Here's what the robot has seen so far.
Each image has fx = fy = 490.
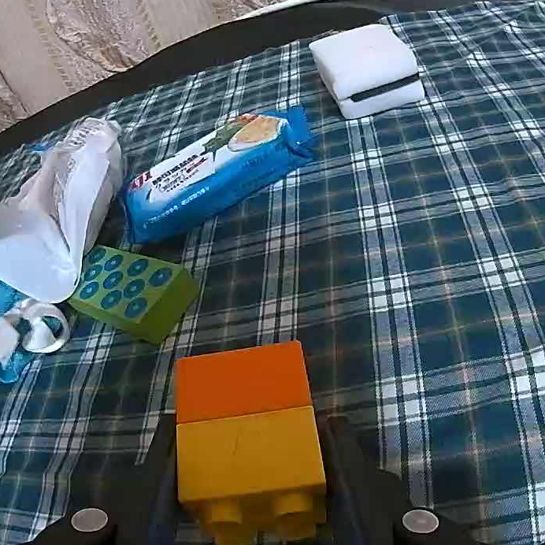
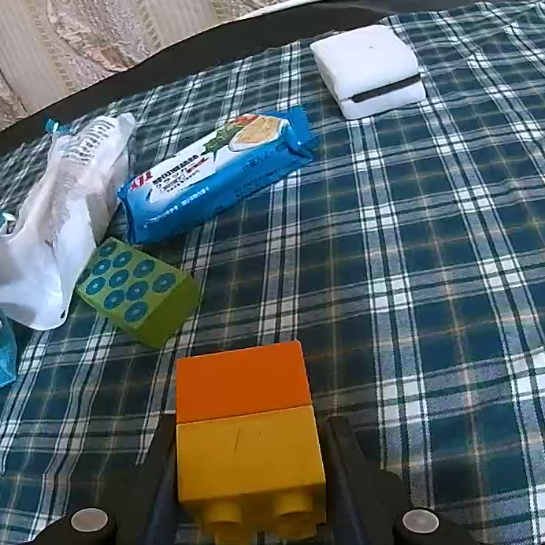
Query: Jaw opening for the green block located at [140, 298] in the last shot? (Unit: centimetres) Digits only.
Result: 3.2
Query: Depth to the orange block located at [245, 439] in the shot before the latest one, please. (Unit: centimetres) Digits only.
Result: 10.4
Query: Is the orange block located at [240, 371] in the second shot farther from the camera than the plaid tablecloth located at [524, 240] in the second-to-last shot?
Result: No.
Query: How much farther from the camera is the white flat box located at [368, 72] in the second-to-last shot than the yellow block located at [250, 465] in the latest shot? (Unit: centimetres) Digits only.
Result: 11.2
